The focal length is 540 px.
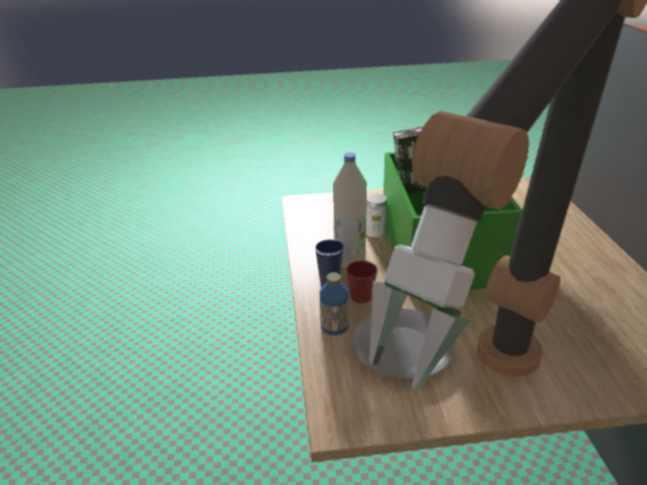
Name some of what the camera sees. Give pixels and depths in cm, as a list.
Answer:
- bottle (350, 210): 134.9 cm
- jar (376, 215): 152.2 cm
- cup (329, 261): 131.1 cm

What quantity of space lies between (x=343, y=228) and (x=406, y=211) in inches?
7.15

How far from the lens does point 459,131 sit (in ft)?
2.098

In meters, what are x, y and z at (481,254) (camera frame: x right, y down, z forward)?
(0.382, 0.028, 1.295)

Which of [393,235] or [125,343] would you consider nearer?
[393,235]

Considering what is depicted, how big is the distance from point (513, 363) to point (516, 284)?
0.181 meters

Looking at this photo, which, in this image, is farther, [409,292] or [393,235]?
[393,235]

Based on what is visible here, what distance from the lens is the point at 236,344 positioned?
2.148 metres

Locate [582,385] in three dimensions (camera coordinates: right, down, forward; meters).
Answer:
(0.524, 0.289, 1.083)

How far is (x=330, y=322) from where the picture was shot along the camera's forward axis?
1205 millimetres

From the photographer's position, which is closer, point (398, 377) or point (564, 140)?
point (564, 140)

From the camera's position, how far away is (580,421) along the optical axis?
39.80 inches

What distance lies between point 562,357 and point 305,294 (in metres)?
0.605

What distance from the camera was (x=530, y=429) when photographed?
100.6 centimetres

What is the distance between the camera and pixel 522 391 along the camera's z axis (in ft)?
3.522

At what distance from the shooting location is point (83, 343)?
217.6cm

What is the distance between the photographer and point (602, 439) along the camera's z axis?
1.662 meters

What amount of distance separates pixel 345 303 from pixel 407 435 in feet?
1.033
